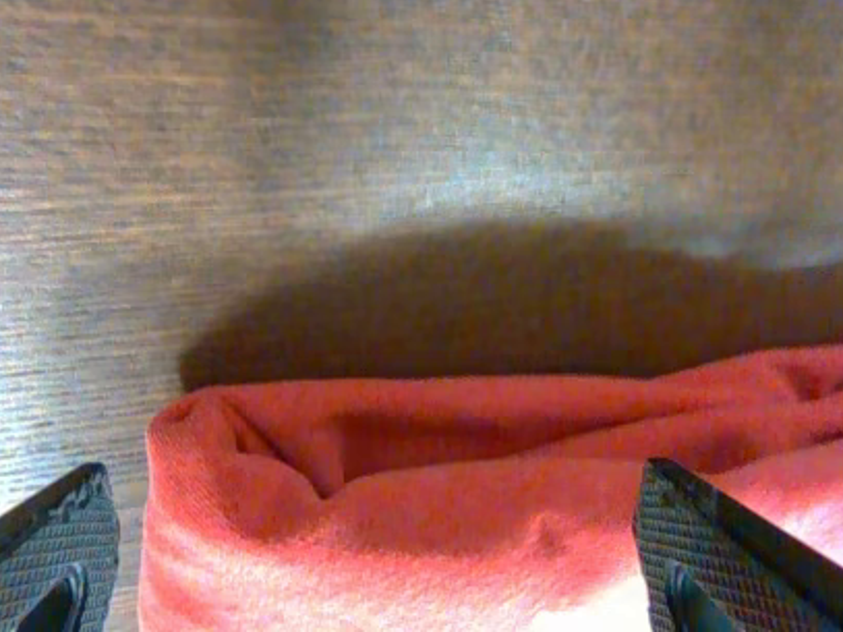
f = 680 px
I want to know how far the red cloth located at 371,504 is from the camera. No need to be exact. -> About 12 cm from the camera.
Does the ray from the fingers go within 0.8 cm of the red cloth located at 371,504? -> No.
